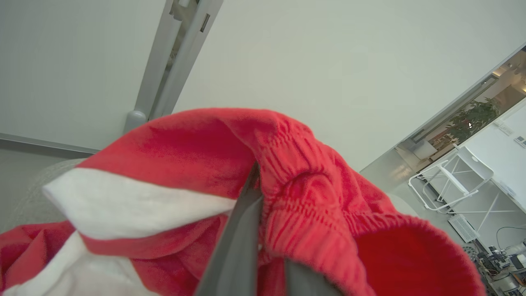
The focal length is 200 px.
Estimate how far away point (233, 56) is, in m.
0.426
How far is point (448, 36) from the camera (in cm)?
53.2
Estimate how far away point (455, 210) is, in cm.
207.6
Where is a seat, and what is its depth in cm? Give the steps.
Location: (462, 154)
Edges: (438, 161), (465, 198)
Size in pixels = √((465 - 438)² + (198 - 161)²) = 46 px
True size ≈ 45.3 cm
Depth = focal length · true size / size in pixels = 200 · 45.3 / 46 = 197.0 cm
